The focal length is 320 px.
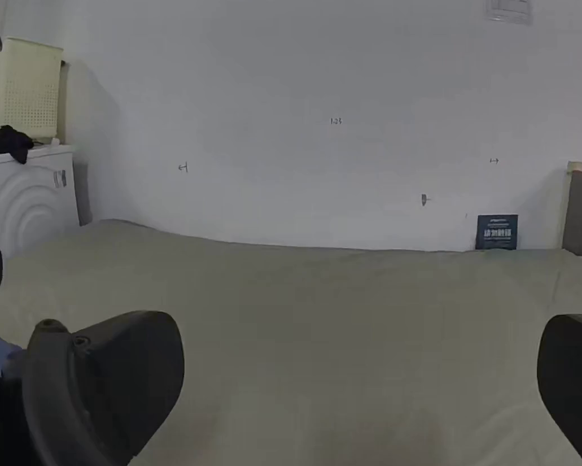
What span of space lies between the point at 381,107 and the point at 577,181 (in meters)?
0.799

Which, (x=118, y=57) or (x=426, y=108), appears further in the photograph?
(x=118, y=57)

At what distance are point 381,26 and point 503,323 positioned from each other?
104.5 cm

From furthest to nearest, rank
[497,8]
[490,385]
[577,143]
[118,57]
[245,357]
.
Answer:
[118,57] > [577,143] > [497,8] > [245,357] > [490,385]

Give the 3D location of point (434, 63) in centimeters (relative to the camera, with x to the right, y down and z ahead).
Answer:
(50.5, -60.2, 95.1)

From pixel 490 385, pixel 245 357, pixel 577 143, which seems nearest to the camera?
pixel 490 385

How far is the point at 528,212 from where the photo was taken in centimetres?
102.4

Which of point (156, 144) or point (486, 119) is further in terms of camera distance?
point (156, 144)

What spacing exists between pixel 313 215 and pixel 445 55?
789 millimetres

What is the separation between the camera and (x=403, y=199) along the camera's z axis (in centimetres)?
113.0

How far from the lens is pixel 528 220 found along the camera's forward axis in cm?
103.4

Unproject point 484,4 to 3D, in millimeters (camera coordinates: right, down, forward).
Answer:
(699, -840, 824)

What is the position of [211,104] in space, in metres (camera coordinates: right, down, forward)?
(-0.334, -0.493, 1.201)

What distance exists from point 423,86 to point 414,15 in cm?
28.1

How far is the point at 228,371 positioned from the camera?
1.872ft

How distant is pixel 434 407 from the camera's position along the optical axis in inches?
17.63

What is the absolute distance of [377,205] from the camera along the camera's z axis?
1.160 m

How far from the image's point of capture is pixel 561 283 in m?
0.695

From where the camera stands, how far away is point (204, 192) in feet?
4.318

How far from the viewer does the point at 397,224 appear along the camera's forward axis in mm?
1164

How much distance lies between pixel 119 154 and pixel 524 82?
70.31 inches

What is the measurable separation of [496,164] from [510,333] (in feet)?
2.348
